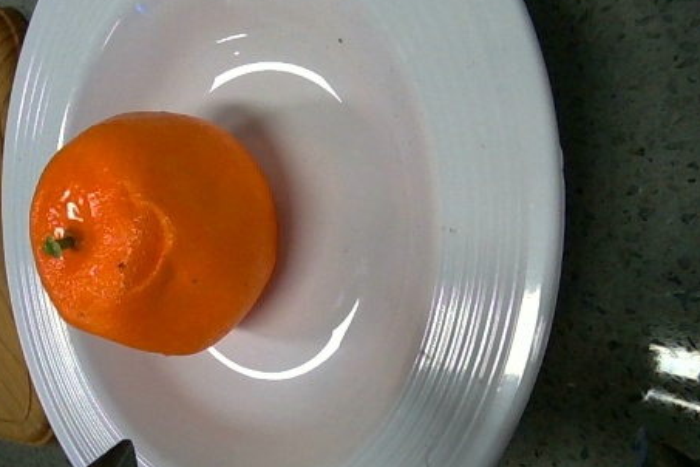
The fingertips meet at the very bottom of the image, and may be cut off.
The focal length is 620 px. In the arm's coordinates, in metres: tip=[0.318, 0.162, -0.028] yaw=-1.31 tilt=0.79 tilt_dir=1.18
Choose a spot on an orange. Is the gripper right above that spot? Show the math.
Orange: pixel (156, 224)
Spot straight below the gripper: (483, 413)
Gap right in the image: about -0.079 m
Gap up in the image: about 0.041 m
Image right, in the arm's axes = (cos(yaw), sin(yaw)) = (cos(-1.31), sin(-1.31)) = (0.258, -0.966)
Image up, in the arm's axes = (-sin(yaw), cos(yaw)) = (0.966, 0.258)
Move = gap right * image right + gap up * image up = -0.079 * (0.258, -0.966) + 0.041 * (0.966, 0.258) = (0.019, 0.087) m
Goal = tip + move = (0.318, 0.162) + (0.019, 0.087) = (0.337, 0.249) m
Length of the move = sqrt(0.019^2 + 0.087^2) = 0.089 m
Lined up (within 0.02 m)? 0.089 >= 0.02, so no
